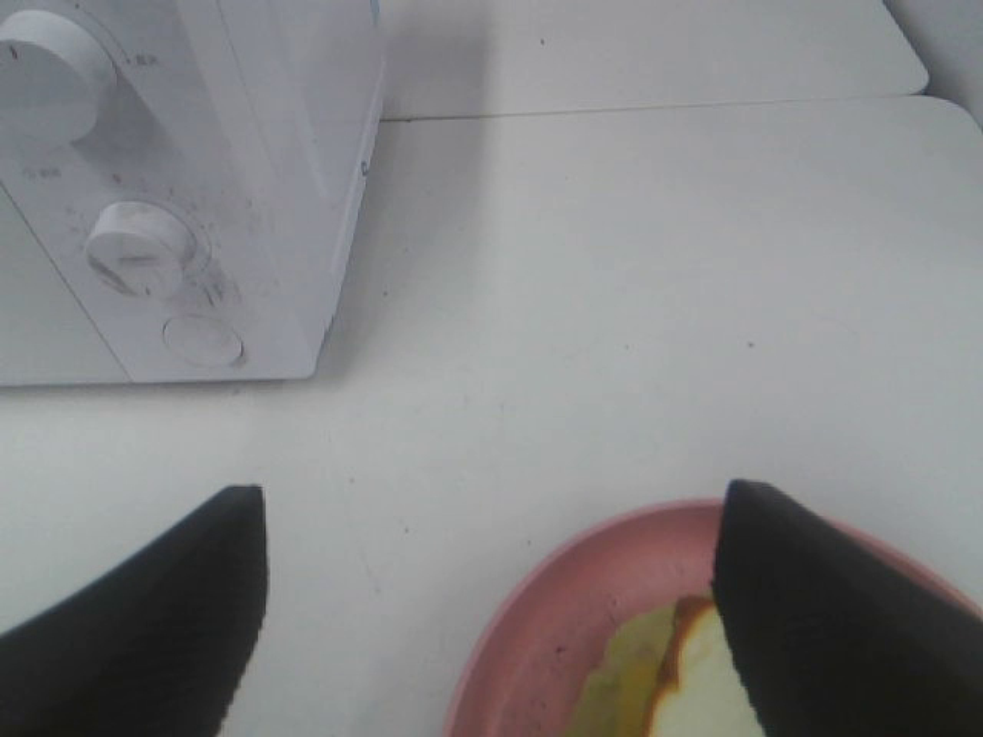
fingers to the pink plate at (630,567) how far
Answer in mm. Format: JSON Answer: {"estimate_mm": 203}
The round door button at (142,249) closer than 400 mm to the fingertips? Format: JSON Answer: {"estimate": true}
